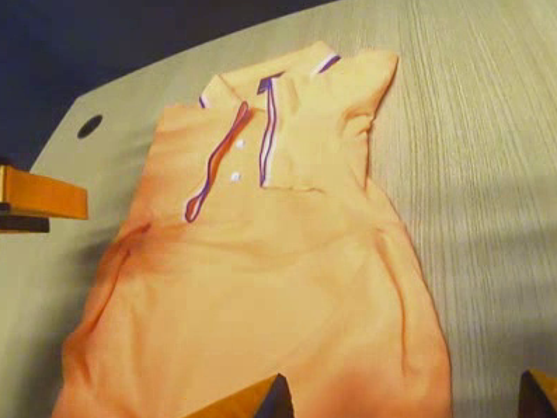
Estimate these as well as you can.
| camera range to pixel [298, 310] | 28 cm |
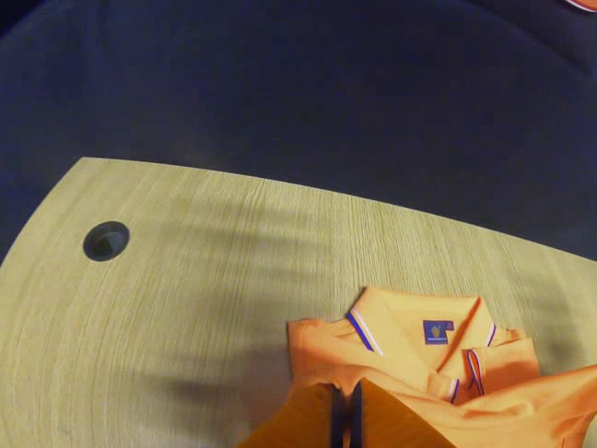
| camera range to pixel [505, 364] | 23 cm |
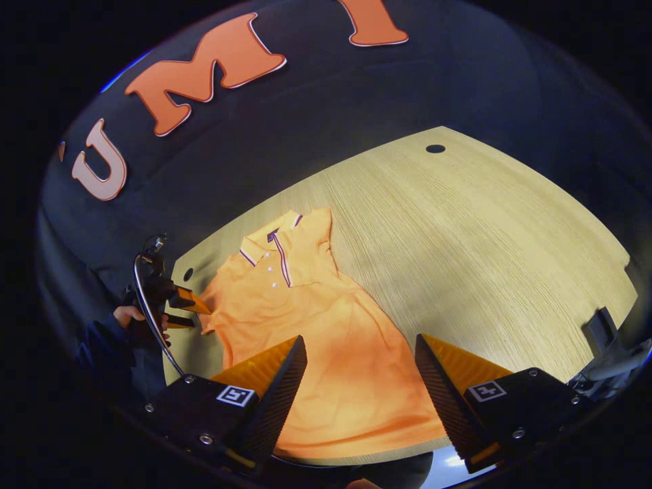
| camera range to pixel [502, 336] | 18 cm |
